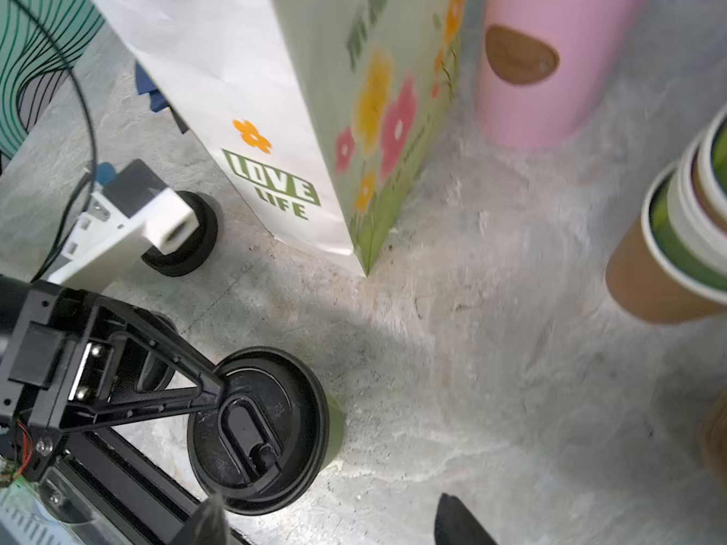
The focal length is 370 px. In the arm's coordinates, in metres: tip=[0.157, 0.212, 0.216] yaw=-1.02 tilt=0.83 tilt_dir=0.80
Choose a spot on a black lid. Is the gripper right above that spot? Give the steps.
Black lid: pixel (257, 443)
Where the gripper would land: (397, 465)
Gap right in the image ≈ -0.064 m
Gap up in the image ≈ 0.017 m
Image right, in the arm's axes = (cos(yaw), sin(yaw)) = (cos(-1.02), sin(-1.02)) = (0.523, -0.852)
Image up, in the arm's axes = (-sin(yaw), cos(yaw)) = (0.852, 0.523)
Move = gap right · image right + gap up · image up = -0.064 · (0.523, -0.852) + 0.017 · (0.852, 0.523) = (-0.019, 0.063) m
New position = tip + move = (0.157, 0.212) + (-0.019, 0.063) = (0.138, 0.275) m
Distance to move = √((-0.019)² + 0.063²) = 0.066 m
Lined up (within 0.02 m)? 0.066 ≥ 0.02, so no
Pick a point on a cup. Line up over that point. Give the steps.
Cup: pixel (554, 32)
Where the gripper would land: (397, 465)
Gap right in the image ≈ 0.127 m
Gap up in the image ≈ 0.251 m
Image right, in the arm's axes = (cos(yaw), sin(yaw)) = (cos(-1.02), sin(-1.02)) = (0.523, -0.852)
Image up, in the arm's axes = (-sin(yaw), cos(yaw)) = (0.852, 0.523)
Move = gap right · image right + gap up · image up = 0.127 · (0.523, -0.852) + 0.251 · (0.852, 0.523) = (0.280, 0.023) m
New position = tip + move = (0.157, 0.212) + (0.280, 0.023) = (0.437, 0.235) m
Distance to move = √(0.280² + 0.023²) = 0.281 m
Already lined up (within 0.02 m)? 0.281 ≥ 0.02, so no
